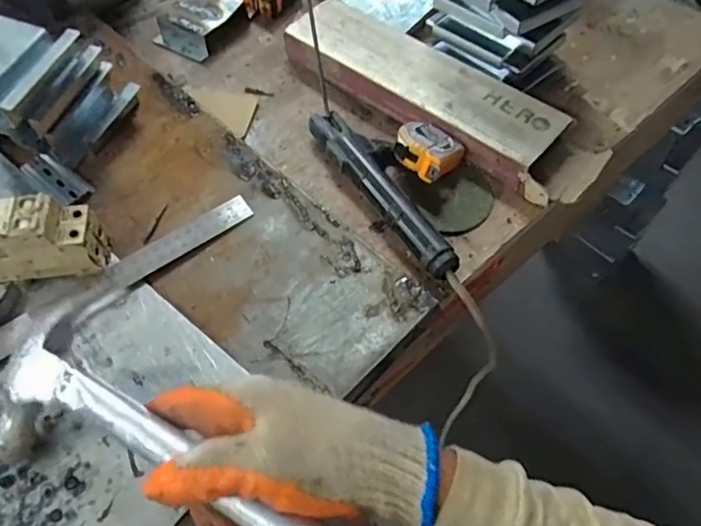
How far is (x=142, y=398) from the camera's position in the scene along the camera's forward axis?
40.4 cm

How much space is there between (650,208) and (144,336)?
938 mm

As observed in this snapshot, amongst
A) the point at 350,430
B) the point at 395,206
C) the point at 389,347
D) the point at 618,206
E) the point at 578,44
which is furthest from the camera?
the point at 618,206

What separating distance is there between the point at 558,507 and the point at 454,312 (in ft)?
0.700

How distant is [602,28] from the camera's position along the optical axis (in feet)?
2.052

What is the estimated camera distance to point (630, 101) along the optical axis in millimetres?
556

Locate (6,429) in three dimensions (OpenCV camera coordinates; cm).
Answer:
(-22.0, 10.6, 36.2)

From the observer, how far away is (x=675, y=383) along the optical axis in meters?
1.237

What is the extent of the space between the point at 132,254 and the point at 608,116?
1.570 feet

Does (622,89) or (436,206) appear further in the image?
(622,89)

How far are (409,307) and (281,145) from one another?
0.740 ft

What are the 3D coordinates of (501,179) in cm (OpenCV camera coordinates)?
(14.0, -7.8, 50.7)

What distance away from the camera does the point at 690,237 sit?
1348mm

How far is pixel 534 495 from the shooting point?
0.311 meters

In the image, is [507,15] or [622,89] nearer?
[507,15]

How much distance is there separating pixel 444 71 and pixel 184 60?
29.4 cm

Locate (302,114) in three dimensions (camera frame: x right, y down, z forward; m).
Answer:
(-0.049, -0.157, 0.572)

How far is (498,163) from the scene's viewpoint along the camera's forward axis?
1.634 ft

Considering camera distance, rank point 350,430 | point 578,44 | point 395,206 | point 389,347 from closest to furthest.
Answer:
point 350,430 < point 389,347 < point 395,206 < point 578,44

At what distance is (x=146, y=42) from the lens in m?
0.633

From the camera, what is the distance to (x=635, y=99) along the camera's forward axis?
0.558 metres

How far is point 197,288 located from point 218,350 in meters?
0.062
